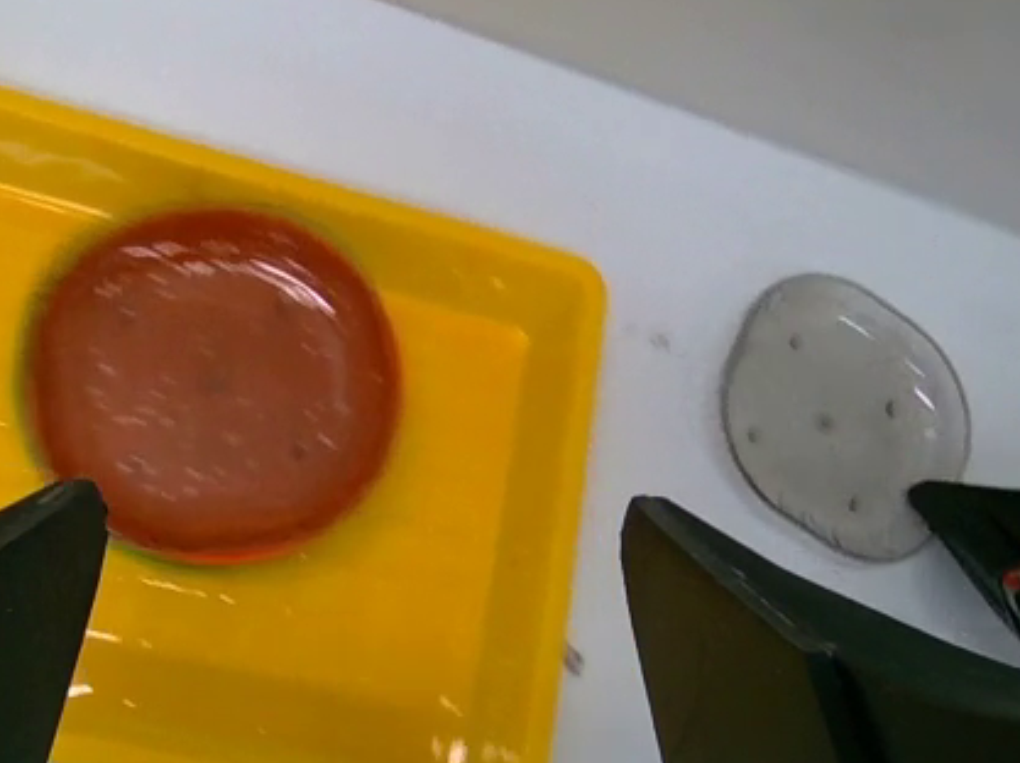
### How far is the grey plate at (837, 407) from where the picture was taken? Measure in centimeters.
roughly 51.2 centimeters

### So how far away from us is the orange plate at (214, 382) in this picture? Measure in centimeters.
roughly 38.8 centimeters

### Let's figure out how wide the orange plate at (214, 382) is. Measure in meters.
roughly 0.145 meters

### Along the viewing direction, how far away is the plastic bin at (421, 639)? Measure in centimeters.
roughly 42.1 centimeters

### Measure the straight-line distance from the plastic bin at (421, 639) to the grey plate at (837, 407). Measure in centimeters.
roughly 26.3 centimeters

